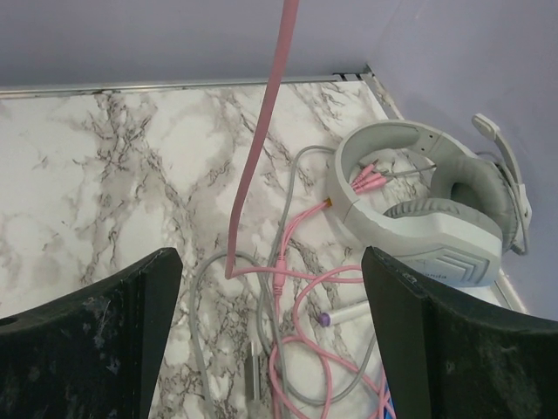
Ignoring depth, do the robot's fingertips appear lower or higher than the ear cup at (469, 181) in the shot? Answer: The robot's fingertips are lower in the shot.
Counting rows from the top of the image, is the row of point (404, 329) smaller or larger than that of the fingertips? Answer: The row number is larger for point (404, 329).
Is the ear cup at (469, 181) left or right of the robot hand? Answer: Right.
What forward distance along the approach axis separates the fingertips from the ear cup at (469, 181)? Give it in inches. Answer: About 7.1 inches along the axis.
